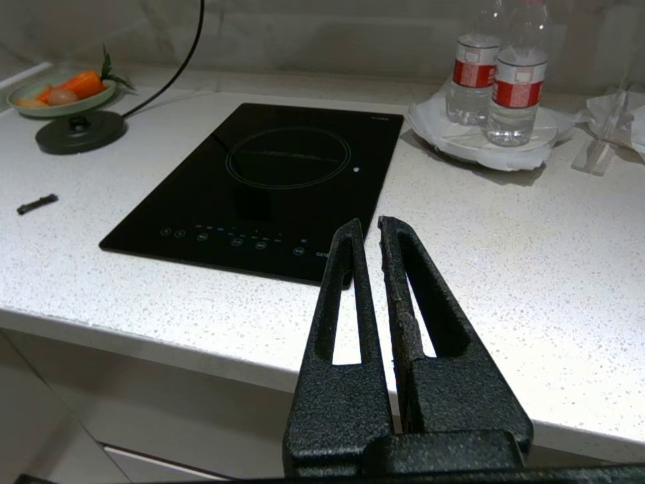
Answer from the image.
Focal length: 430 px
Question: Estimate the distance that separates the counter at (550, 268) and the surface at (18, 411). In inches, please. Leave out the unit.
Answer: 32.9

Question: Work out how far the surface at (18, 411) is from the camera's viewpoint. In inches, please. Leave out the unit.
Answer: 28.7

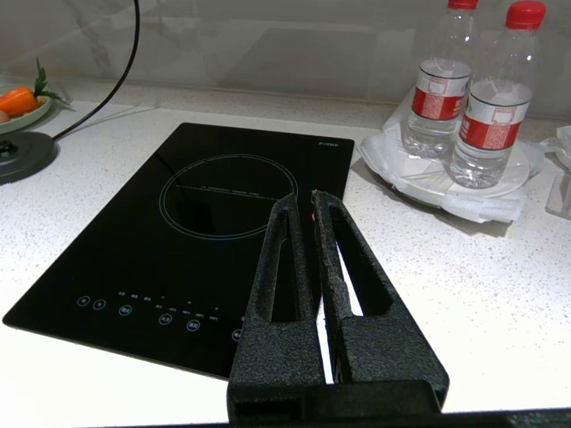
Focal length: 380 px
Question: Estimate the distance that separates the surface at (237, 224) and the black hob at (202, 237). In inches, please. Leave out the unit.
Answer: 1.8

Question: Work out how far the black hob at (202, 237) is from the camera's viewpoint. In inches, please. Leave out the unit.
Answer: 18.4

